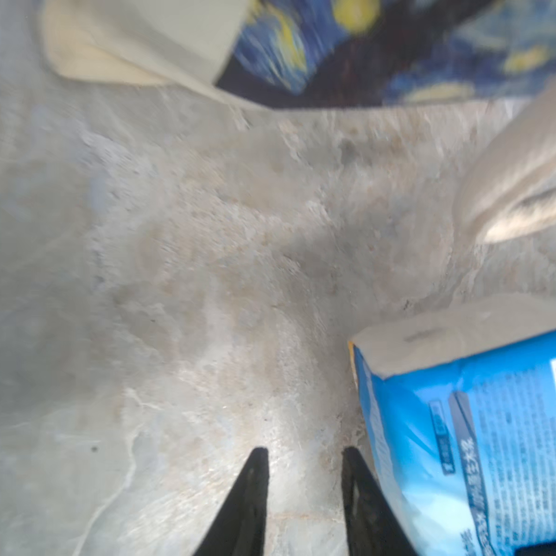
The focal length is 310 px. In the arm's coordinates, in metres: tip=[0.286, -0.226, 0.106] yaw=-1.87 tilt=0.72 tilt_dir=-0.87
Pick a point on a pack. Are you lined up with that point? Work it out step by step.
Pack: pixel (494, 432)
Where the gripper would land if it went straight down: (237, 395)
Error right in the image ≈ 0.067 m
Error up in the image ≈ 0.002 m
Image right, in the arm's axes = (cos(yaw), sin(yaw)) = (cos(-1.87), sin(-1.87)) = (-0.295, -0.956)
Image up, in the arm's axes = (-sin(yaw), cos(yaw)) = (0.956, -0.295)
Move = error right * image right + error up * image up = 0.067 * (-0.295, -0.956) + 0.002 * (0.956, -0.295) = (-0.018, -0.065) m
Target = tip + move = (0.286, -0.226) + (-0.018, -0.065) = (0.268, -0.291) m
Length of the move = sqrt((-0.018)^2 + (-0.065)^2) = 0.067 m
Lined up (within 0.02 m)? 0.067 >= 0.02, so no
